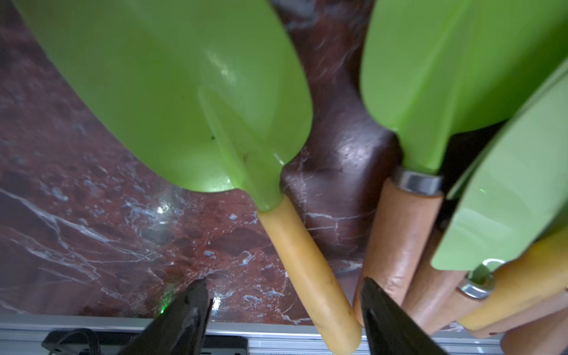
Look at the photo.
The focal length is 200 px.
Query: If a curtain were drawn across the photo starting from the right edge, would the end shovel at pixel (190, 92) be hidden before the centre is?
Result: No.
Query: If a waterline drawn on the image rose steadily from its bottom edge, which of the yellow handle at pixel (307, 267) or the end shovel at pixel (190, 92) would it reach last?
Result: The end shovel.
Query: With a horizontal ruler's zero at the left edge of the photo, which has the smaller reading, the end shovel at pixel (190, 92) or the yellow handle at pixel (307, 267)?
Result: The end shovel.
